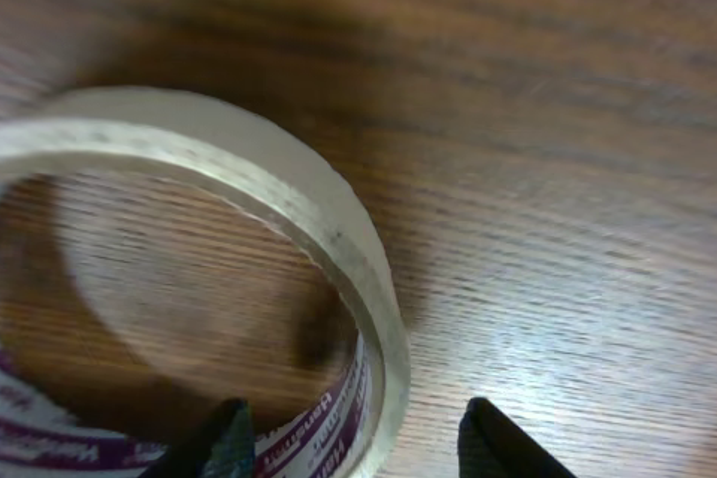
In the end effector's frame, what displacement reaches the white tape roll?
left 67 millimeters, down 12 millimeters, back 1 millimeter
